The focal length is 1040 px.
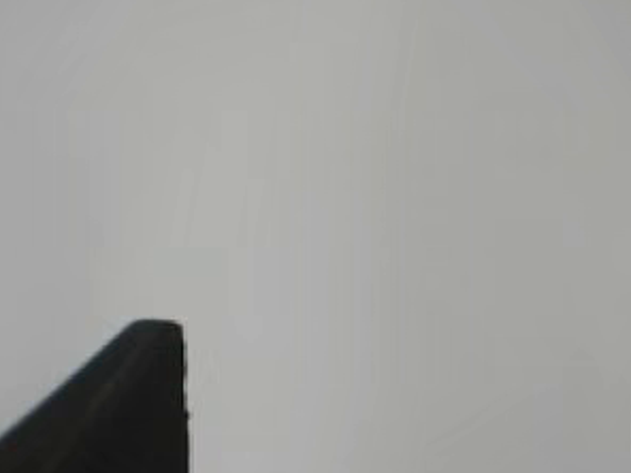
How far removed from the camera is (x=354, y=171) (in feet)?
1.33

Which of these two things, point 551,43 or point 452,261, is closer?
point 452,261

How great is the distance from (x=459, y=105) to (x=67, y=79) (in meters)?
0.16

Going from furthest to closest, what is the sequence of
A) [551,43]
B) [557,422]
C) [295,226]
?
[551,43] > [295,226] > [557,422]

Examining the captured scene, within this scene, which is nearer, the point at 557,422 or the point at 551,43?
the point at 557,422

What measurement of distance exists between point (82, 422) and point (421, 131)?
1.090 ft

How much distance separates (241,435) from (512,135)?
0.525 feet

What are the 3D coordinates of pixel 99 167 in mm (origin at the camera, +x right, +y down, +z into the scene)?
(-82, -27, 413)

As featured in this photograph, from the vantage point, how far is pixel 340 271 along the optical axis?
382 millimetres

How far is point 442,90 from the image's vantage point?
0.43 metres

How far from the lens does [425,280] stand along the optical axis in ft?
1.24

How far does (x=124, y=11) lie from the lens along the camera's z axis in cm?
46.1

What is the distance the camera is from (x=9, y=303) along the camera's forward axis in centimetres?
38.1

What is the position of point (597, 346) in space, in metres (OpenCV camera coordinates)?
(0.099, 0.039, 0.361)

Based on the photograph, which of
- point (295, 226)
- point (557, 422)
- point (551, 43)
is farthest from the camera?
point (551, 43)

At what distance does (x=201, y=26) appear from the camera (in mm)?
456

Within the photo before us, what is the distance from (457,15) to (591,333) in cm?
16.2

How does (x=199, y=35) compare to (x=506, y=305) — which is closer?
(x=506, y=305)

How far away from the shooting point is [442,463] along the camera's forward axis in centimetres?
34.1

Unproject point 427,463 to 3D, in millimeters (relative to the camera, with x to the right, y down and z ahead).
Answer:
(36, 73, 341)

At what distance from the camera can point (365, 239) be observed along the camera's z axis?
38.9 centimetres

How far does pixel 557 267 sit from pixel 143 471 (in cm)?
29.4

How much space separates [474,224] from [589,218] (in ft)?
0.15
